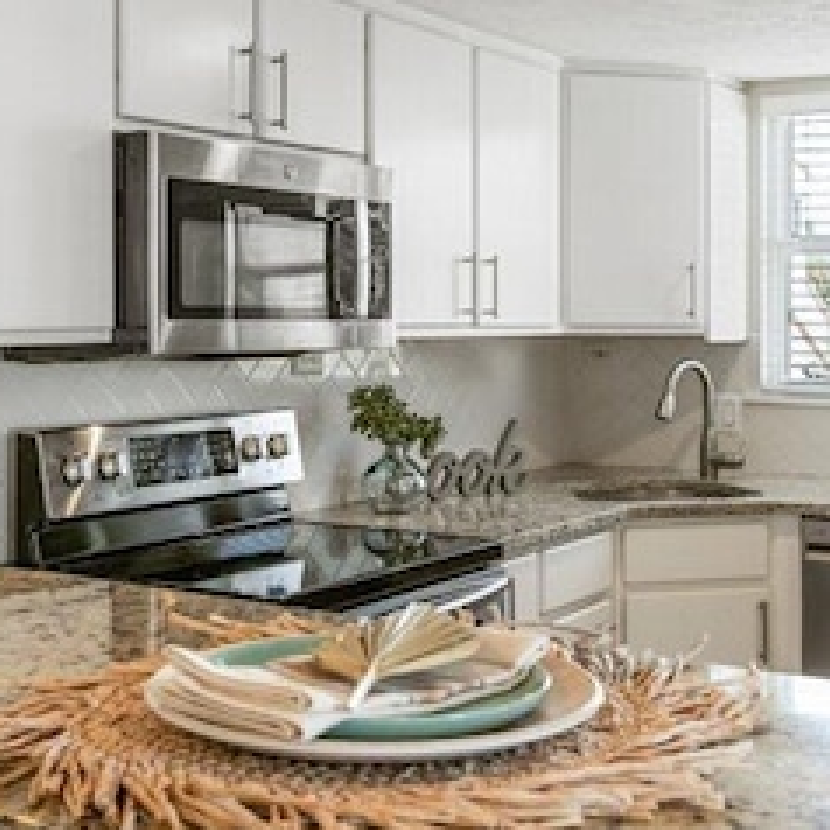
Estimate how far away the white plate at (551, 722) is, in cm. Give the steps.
Edge pixels: (148, 710), (602, 707)
Physical size ≈ 29.0 cm
Apparent size = √((602 - 148)² + (710 - 707)²) = 454 px
Focal length ≈ 1430 px
Depth = focal length · physical size / apparent size = 1430 · 29.0 / 454 = 91.3 cm
